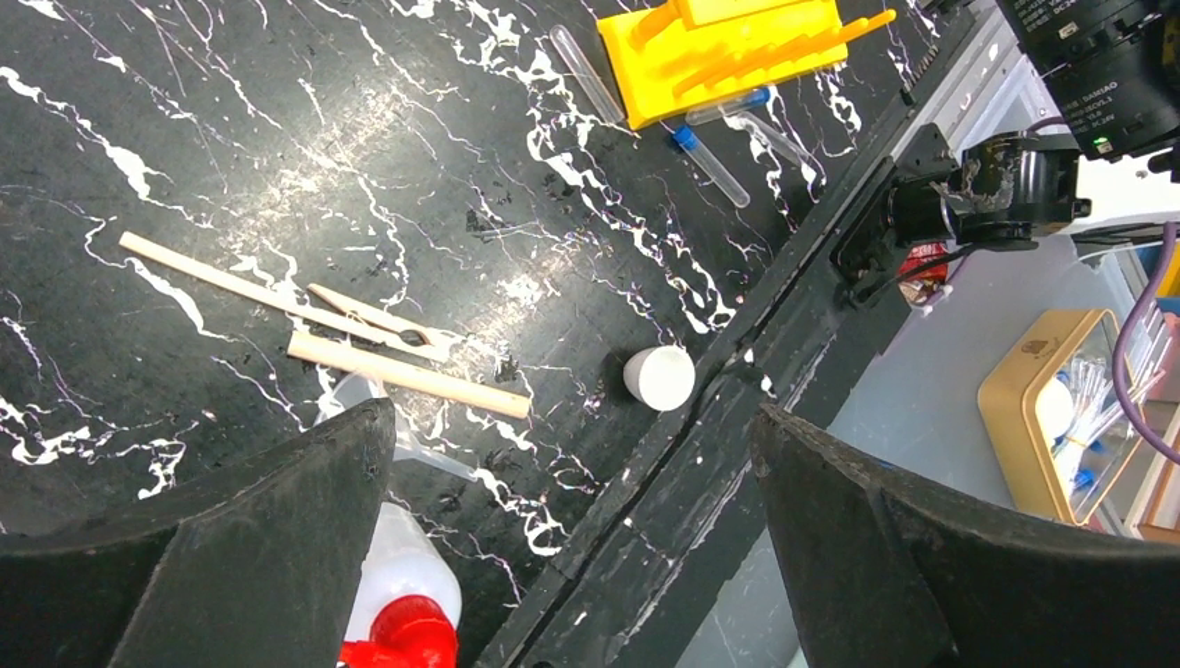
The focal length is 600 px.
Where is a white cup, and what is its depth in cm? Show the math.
Pixel: (661, 369)
Edges: (659, 347), (659, 409)
Size in pixels = 409 − 347 = 62 px
Actual size ≈ 4.3 cm
Distance = focal length × actual size ÷ size in pixels = 600 × 4.3 ÷ 62 = 41.6 cm
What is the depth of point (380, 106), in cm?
36.3
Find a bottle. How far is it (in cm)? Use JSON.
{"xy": [407, 606], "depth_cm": 26.0}
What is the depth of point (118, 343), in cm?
30.8
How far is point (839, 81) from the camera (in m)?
0.542
